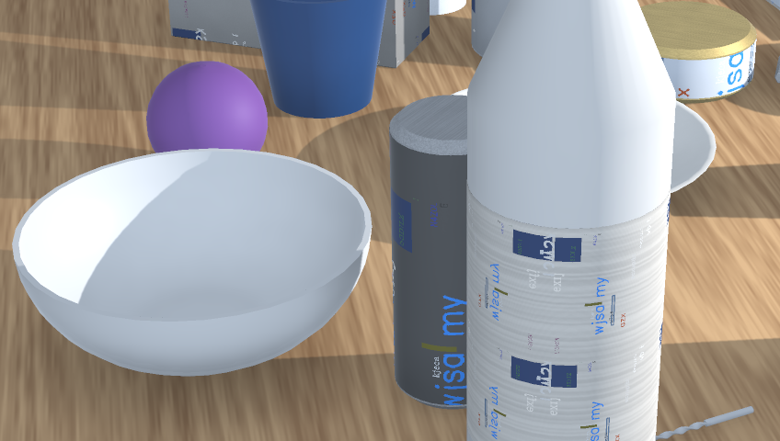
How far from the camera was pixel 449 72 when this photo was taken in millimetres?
1145

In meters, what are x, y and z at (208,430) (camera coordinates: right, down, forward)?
(-0.080, 0.093, 0.809)

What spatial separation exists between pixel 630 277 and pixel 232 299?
0.927 feet

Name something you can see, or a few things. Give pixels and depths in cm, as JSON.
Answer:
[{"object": "can", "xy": [703, 49], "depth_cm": 108.1}]

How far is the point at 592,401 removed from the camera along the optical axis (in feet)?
2.27

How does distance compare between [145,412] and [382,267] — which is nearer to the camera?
[145,412]

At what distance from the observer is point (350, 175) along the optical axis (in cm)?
102.4

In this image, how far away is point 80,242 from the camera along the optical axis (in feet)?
2.96

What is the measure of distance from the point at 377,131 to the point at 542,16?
0.44m

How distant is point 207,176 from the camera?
3.053 ft

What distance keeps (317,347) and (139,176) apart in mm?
136

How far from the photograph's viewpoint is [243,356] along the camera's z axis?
80.7cm

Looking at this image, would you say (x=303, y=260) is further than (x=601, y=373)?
Yes

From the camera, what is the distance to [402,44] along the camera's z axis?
3.786ft

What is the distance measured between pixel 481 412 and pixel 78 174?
1.291ft

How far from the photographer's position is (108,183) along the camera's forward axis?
0.92 meters

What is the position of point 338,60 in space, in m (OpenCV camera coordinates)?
(-0.030, -0.093, 1.067)

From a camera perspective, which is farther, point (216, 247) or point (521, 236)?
point (216, 247)
